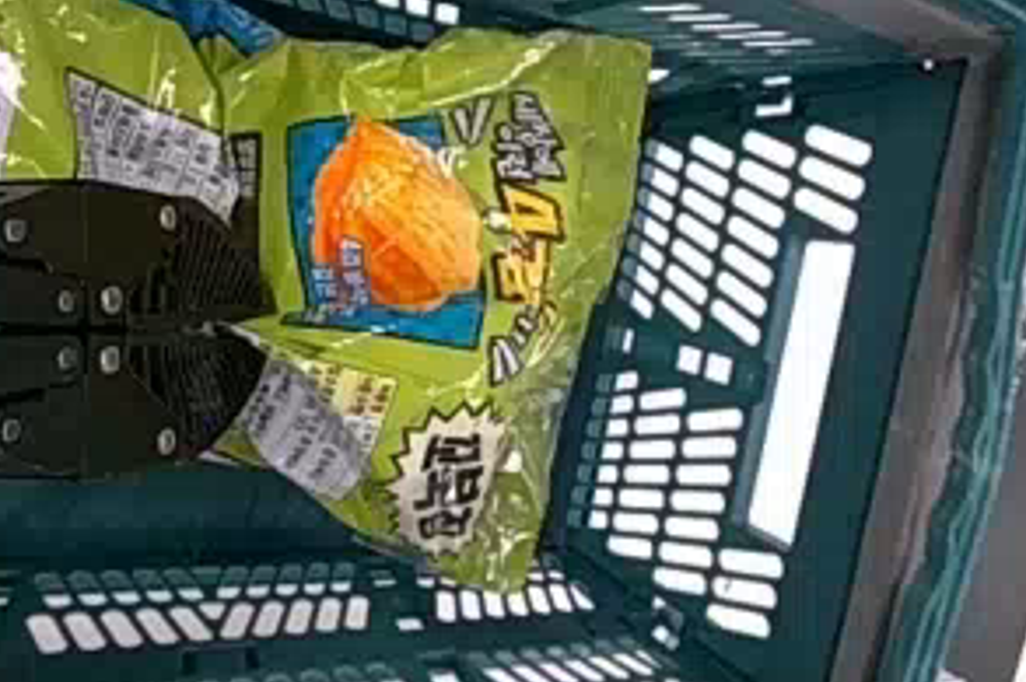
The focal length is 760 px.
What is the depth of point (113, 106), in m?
0.208
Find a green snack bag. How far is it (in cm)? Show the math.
Location: (439, 162)
Edges: (412, 555), (428, 51)
Span in pixels = sqrt((428 - 412)**2 + (555 - 51)**2) = 504 px
Actual span ~ 15.2 cm
Depth = focal length * actual span / span in pixels = 760 * 15.2 / 504 = 22.9 cm
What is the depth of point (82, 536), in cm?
27.1
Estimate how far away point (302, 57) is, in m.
0.223
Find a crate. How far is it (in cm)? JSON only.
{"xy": [159, 613], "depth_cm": 24.4}
